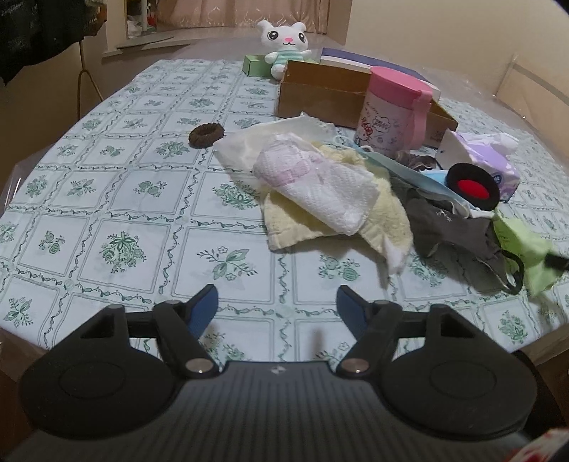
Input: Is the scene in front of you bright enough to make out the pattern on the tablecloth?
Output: Yes, the scene is well lit and the leafy pattern shows clearly.
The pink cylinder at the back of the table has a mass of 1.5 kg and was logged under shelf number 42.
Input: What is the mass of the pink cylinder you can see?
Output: The pink cylinder has a mass of 1.5 kg.
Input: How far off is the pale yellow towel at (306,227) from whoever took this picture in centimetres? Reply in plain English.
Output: The camera is 24.1 cm from the pale yellow towel at (306,227).
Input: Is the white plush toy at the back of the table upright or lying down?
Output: The white plush toy is upright.
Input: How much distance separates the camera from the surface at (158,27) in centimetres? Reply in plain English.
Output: Roughly 159.6 cm from the viewpoint.
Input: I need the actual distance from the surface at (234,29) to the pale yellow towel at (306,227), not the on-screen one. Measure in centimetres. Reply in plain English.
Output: Looks like 196.9 cm.
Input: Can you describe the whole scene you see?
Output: I see a table covered with a white cloth printed with green leaves, with my black gripper at the near edge. Crumpled cloths in white, pale yellow, dark grey and green lie across the middle and right. Behind them are a pink cylinder, a brown box and a white plush toy.
